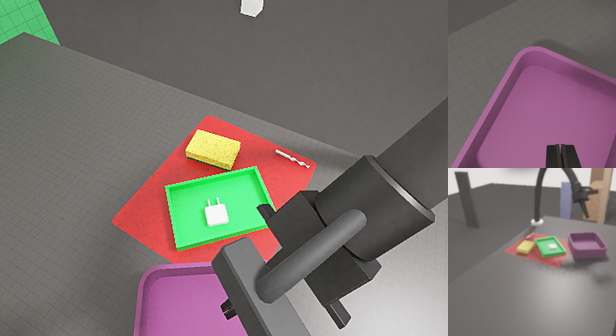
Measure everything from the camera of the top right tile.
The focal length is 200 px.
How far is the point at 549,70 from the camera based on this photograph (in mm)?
321

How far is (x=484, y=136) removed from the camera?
0.928ft

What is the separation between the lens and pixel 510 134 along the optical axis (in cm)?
29.0

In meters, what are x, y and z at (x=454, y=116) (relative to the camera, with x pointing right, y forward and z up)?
(-0.113, 0.302, -0.047)

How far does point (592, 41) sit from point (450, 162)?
0.285 meters

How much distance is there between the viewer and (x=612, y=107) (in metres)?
0.301

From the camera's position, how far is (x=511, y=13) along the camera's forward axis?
361 millimetres

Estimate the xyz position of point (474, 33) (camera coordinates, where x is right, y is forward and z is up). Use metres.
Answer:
(-0.098, 0.348, 0.085)

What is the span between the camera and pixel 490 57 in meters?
0.334

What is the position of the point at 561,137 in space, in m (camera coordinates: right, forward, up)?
(0.042, 0.288, -0.076)

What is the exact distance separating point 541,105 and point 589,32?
0.154 m

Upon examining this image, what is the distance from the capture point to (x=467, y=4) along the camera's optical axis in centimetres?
114.4

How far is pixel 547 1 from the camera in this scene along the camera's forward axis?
370 mm

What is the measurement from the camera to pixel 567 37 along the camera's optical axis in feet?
1.132

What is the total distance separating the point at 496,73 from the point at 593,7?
0.698ft
